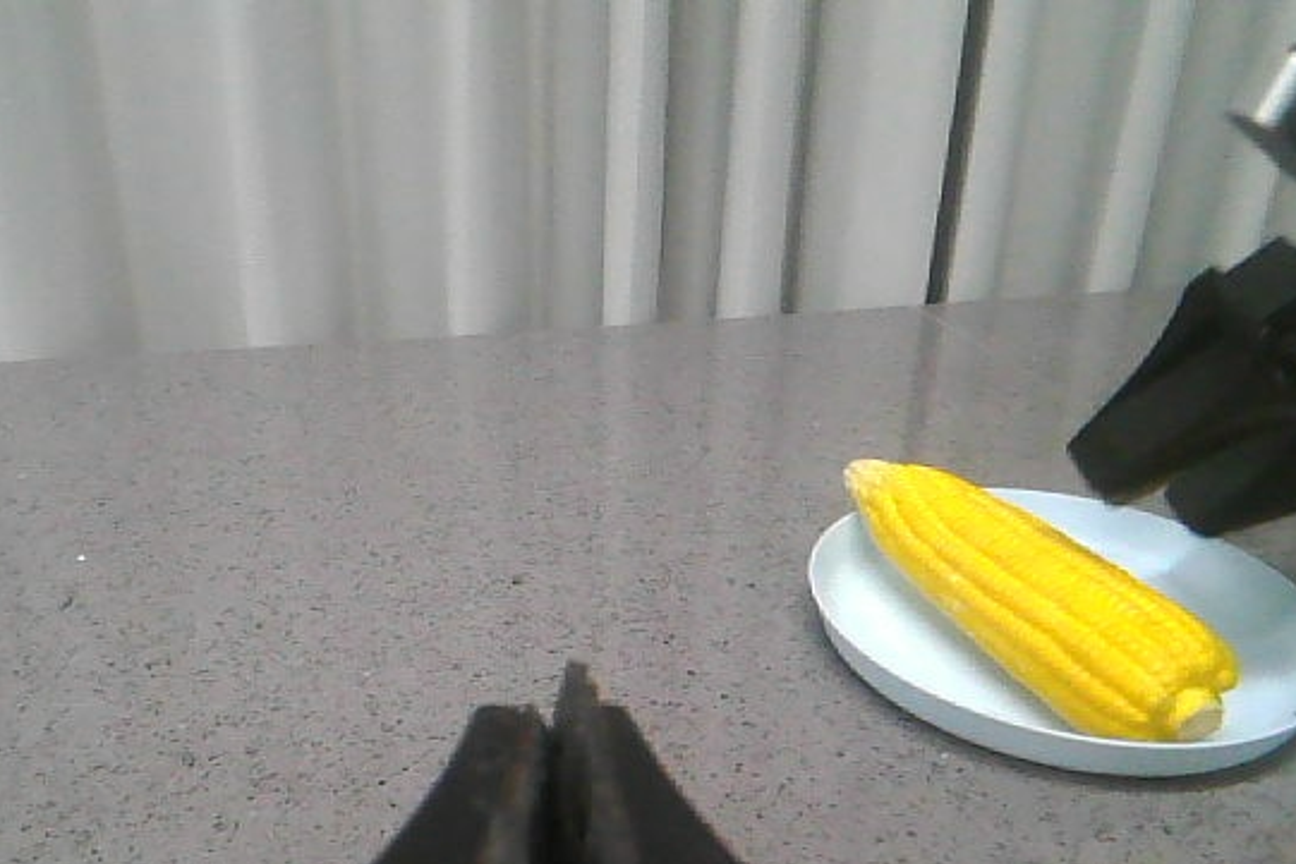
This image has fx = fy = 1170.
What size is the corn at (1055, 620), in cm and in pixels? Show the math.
Actual size ~ 16.7 cm
Edge pixels: (848, 487), (1219, 725)
Size in the image = sqrt((1219 - 848)**2 + (725 - 487)**2) = 441 px
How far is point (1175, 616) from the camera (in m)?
0.384
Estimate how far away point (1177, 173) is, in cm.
88.0
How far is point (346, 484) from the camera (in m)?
0.579
